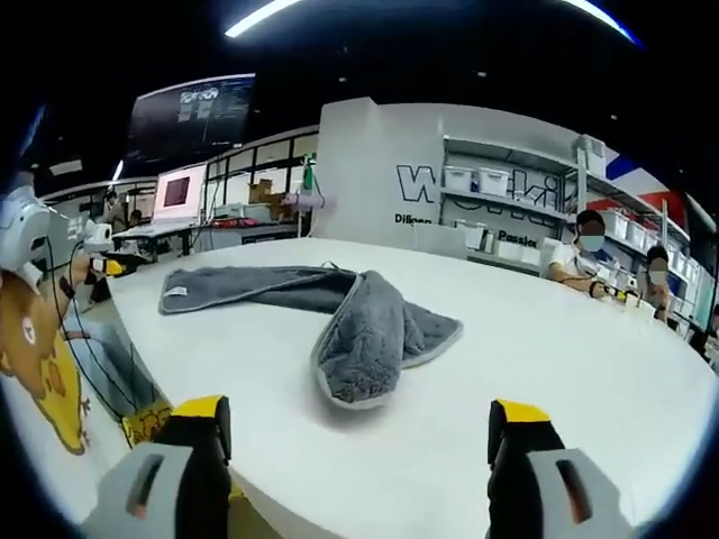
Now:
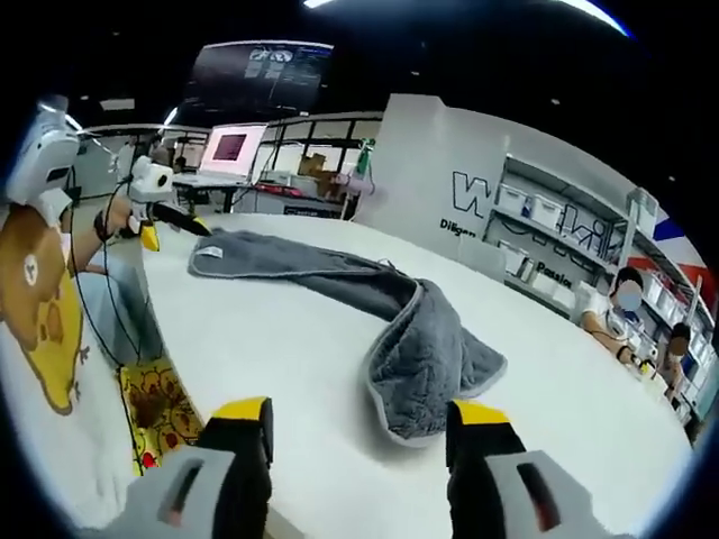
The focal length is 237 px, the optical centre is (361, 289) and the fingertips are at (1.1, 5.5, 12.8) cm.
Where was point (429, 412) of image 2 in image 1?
[367, 376]
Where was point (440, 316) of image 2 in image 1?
[377, 295]
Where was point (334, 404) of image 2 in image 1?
[289, 391]
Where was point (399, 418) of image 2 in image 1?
[339, 385]
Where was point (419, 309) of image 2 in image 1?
[356, 295]
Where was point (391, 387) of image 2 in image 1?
[333, 363]
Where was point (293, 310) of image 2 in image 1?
[252, 325]
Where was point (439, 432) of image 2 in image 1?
[383, 394]
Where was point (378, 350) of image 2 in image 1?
[325, 340]
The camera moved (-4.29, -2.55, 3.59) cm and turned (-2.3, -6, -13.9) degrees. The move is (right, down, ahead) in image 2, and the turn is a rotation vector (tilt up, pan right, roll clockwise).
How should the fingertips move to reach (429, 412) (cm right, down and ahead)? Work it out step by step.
In image 1: (367, 376)
Lens distortion: too large to triangulate
Depth ≈ 15.5 cm
Right of the camera ≈ 5.1 cm
Down from the camera ≈ 9.2 cm
From the fingertips = (right, down, depth) − fingertips = (5.1, 9.2, 15.5) − (1.1, 5.5, 12.8) = (4.0, 3.7, 2.7) cm
Would closing now pinch that exact spot? no
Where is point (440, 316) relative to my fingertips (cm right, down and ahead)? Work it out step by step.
In image 1: (377, 295)
Lens distortion: too large to triangulate
Depth ≈ 26.4 cm
Right of the camera ≈ 9.3 cm
Down from the camera ≈ 3.1 cm
From the fingertips = (right, down, depth) − fingertips = (9.3, 3.1, 26.4) − (1.1, 5.5, 12.8) = (8.2, -2.4, 13.6) cm
Would closing now pinch that exact spot? no
